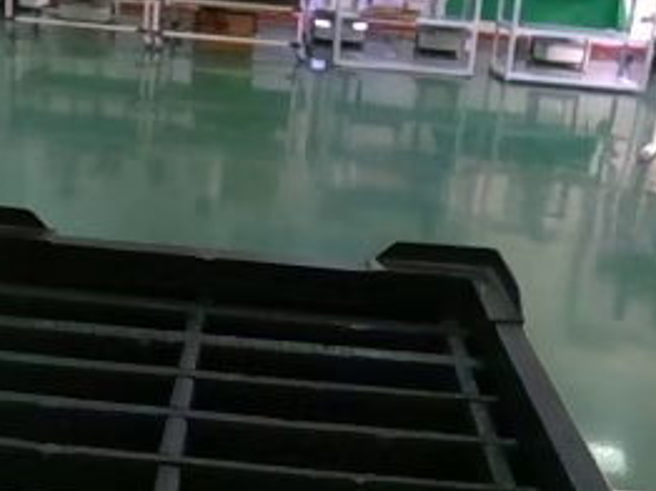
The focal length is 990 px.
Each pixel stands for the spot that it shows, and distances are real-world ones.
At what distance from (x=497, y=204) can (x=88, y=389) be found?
3569mm

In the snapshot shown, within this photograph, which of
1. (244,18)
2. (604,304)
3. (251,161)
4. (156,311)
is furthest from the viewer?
(244,18)

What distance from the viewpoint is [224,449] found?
0.435 metres

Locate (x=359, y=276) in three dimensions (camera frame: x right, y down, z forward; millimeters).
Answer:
(17, 18, 569)

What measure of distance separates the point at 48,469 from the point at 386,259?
24.8 centimetres

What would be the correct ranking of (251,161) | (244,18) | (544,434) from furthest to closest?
(244,18)
(251,161)
(544,434)

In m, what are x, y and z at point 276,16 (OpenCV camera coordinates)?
(-0.326, -1.434, 6.108)

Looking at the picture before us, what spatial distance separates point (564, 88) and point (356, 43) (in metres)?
1.336

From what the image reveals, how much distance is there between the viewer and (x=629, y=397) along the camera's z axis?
2.585 m

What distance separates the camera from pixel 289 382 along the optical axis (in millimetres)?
480

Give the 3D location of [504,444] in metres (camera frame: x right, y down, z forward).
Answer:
(0.075, 0.086, 0.442)

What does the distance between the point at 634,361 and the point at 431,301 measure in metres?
2.354

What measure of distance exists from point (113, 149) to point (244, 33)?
8.075ft

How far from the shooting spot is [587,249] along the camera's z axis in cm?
360.0

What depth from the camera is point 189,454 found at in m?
0.431

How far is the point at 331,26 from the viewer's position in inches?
243.55

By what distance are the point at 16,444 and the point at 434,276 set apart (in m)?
0.259

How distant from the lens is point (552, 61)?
6527 millimetres

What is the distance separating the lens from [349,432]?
1.445ft

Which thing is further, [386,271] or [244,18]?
[244,18]

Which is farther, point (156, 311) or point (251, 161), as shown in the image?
point (251, 161)

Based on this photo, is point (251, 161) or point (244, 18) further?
point (244, 18)

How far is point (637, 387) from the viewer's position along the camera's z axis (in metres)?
2.637
